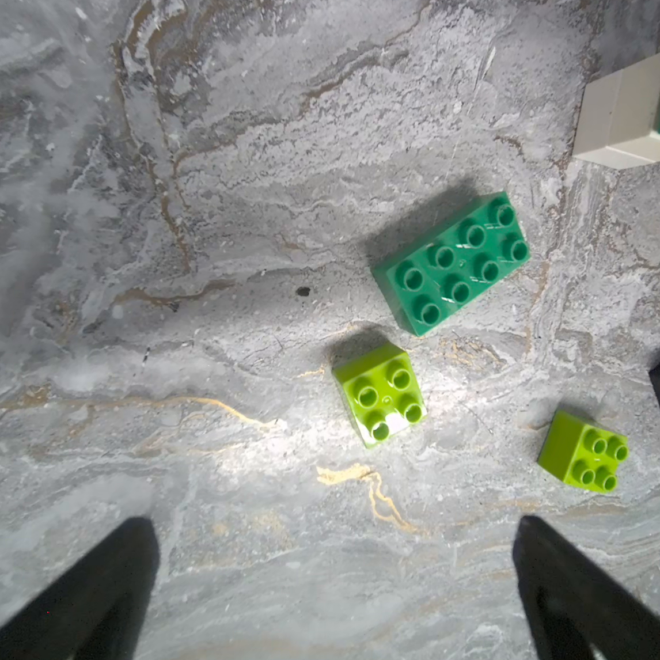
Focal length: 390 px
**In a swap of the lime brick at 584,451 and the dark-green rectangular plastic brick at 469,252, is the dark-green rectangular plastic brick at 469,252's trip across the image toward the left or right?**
right

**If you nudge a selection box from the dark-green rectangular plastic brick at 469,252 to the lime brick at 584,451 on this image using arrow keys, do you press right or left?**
right

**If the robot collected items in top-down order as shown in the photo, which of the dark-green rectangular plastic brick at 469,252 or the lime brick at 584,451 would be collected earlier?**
the dark-green rectangular plastic brick

